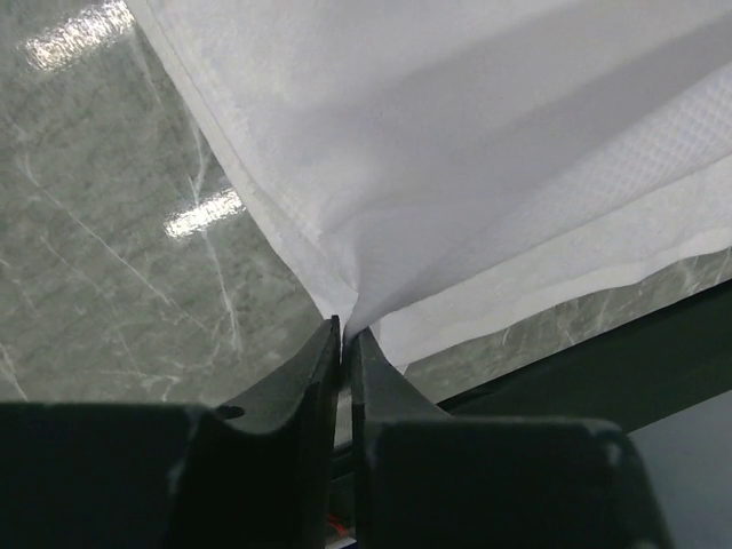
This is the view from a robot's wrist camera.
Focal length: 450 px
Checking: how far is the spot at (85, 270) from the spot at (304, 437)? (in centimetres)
20.6 centimetres
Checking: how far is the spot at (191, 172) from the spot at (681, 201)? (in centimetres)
28.7 centimetres
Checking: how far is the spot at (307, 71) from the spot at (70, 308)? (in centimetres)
18.2 centimetres
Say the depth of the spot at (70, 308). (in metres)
0.247 metres
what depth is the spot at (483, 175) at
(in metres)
0.238 metres
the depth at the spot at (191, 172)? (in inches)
8.6 inches
